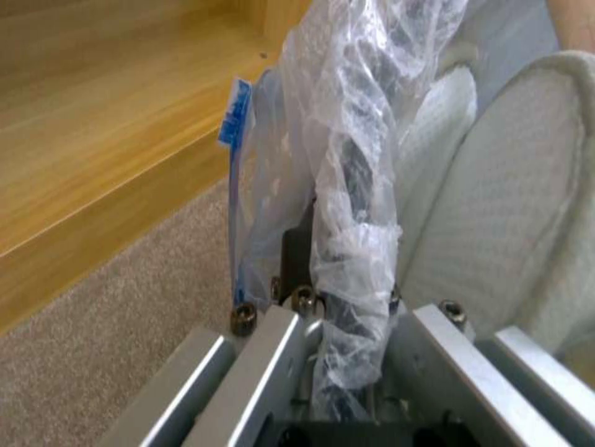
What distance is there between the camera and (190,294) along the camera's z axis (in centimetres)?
39.0

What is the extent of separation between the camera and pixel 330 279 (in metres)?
0.09

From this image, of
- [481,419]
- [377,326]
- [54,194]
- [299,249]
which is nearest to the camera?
[481,419]

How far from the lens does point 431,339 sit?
78 mm

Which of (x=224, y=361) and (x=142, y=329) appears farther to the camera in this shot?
(x=142, y=329)

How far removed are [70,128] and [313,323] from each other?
392mm

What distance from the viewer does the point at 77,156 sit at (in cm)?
33.9

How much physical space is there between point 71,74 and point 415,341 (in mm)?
484

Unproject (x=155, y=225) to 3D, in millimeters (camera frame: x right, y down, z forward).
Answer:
(-193, 0, 415)

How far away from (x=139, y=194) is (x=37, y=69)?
0.19 metres

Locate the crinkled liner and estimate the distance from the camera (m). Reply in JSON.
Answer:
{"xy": [353, 205], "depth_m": 0.093}

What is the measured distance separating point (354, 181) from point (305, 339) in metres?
0.04

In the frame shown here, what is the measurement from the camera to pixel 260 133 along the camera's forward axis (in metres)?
0.14

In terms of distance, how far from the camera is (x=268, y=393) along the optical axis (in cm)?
7.3

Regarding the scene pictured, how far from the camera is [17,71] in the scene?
375mm

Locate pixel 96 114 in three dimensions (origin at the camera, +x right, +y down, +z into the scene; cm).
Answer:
(-24.8, -10.3, 37.4)

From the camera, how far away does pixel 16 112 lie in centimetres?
34.6

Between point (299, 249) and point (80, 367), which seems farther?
point (80, 367)
